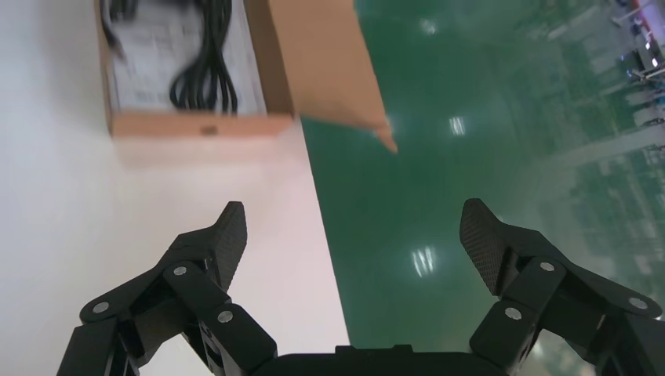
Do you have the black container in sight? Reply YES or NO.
NO.

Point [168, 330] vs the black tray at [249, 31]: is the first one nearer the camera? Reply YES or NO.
Not in view.

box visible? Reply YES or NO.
YES.

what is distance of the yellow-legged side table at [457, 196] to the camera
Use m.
Not found.

